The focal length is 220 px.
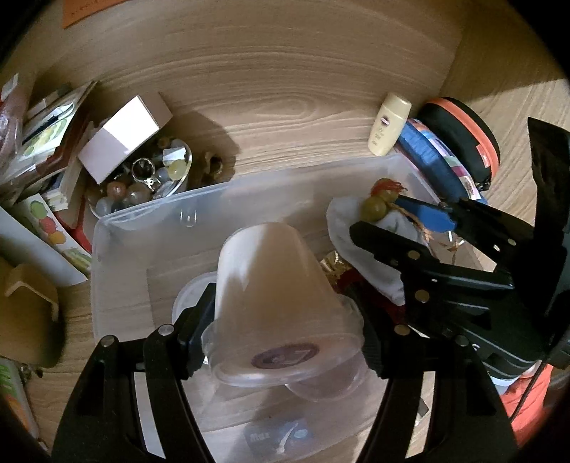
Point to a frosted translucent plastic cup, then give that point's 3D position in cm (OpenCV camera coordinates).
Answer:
(274, 291), at (-0.4, 2.2, 7.7)

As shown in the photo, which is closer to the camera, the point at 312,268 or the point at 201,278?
the point at 312,268

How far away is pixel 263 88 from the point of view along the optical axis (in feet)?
0.660

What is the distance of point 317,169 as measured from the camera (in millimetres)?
159

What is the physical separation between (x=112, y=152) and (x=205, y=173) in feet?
0.339

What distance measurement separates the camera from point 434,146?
0.235 m

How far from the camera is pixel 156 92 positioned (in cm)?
15.3

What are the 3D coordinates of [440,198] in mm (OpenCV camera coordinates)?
(215, -43, 245)

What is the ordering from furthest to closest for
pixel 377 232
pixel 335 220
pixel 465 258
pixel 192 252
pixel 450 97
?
pixel 450 97
pixel 465 258
pixel 192 252
pixel 335 220
pixel 377 232

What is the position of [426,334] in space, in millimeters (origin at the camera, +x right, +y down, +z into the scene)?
(62, 45, 73)

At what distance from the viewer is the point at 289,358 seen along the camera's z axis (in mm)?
69

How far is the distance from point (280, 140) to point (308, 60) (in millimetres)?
113

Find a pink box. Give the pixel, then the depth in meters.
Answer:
(124, 135), 0.116 meters

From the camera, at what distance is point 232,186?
0.449 feet

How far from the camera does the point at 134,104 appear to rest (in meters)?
0.106

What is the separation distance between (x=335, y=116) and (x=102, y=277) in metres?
0.338

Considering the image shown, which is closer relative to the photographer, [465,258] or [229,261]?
[229,261]

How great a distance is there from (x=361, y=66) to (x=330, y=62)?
48 mm

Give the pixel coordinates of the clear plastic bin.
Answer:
[118,228]

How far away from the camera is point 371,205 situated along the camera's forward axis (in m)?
0.137

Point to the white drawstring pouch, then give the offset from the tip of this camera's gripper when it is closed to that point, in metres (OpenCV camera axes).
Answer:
[345,226], offset (0.041, -0.037, 0.012)
